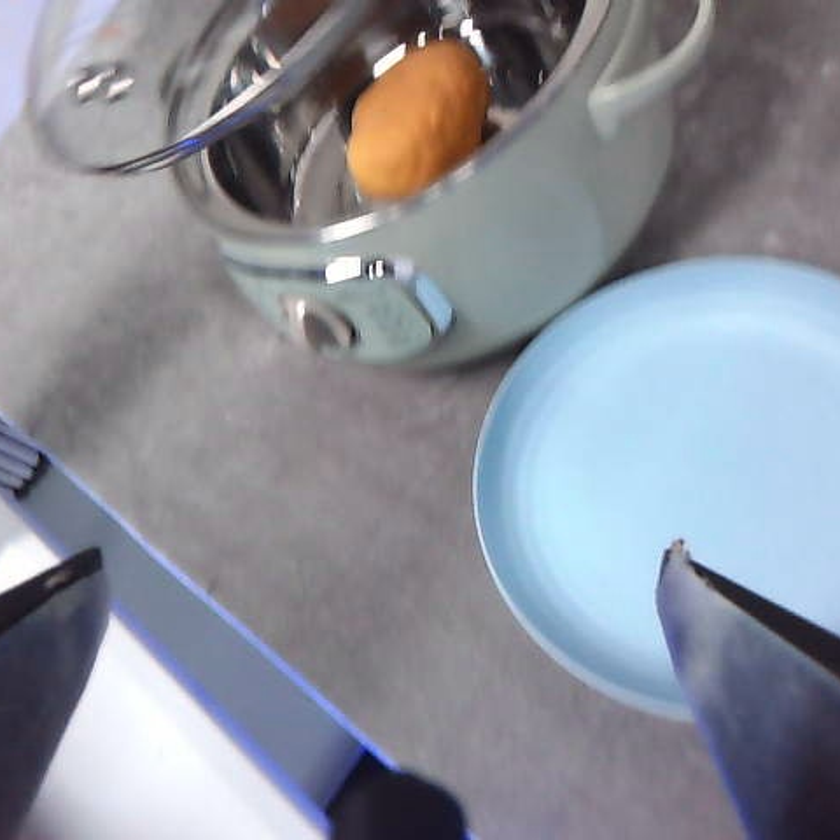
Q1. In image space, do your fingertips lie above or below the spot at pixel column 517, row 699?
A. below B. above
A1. B

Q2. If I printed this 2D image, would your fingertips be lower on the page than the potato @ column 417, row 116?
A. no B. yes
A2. B

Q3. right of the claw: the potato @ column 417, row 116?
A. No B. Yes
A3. B

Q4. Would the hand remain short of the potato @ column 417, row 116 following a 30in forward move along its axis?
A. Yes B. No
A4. B

